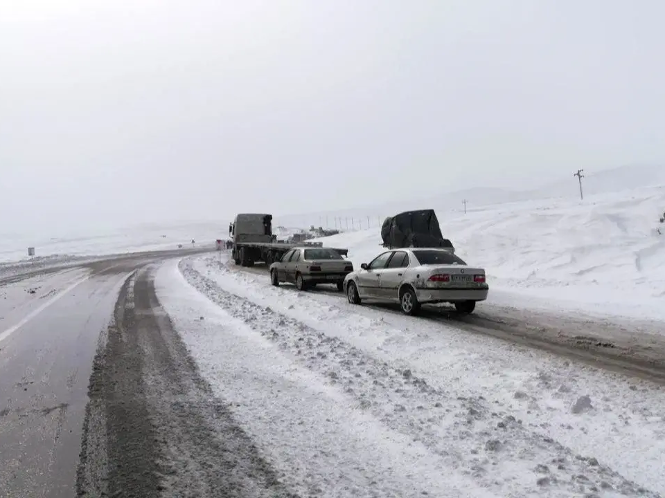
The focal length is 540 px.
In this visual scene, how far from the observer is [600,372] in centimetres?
660

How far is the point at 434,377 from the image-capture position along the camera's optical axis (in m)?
6.56

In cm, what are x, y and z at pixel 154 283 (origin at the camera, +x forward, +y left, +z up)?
(2099, 687, -135)

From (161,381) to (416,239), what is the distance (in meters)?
15.2

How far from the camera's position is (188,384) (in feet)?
21.2

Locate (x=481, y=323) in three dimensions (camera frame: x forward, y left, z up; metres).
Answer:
(10.54, -2.92, -1.46)

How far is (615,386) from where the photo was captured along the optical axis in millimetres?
5974

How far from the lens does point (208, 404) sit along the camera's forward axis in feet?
18.7

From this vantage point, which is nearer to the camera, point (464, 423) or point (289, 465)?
point (289, 465)

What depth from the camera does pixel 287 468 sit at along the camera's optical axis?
4067 millimetres

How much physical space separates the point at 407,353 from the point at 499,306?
5773 millimetres

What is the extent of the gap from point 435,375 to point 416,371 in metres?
0.27

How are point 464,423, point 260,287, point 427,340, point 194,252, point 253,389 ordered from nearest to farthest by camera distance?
point 464,423, point 253,389, point 427,340, point 260,287, point 194,252

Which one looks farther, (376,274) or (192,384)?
(376,274)

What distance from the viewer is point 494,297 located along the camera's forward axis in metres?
14.7

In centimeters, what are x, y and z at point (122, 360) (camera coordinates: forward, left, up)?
(785, 303, -161)

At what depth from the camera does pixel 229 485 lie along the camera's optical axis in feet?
12.5

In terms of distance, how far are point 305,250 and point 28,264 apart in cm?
3407

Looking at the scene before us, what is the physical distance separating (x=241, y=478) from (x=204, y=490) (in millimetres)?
278

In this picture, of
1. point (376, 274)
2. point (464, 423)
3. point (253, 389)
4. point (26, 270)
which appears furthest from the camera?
point (26, 270)

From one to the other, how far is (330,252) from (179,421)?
1341 cm

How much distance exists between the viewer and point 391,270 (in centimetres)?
1251

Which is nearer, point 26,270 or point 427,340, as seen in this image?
point 427,340
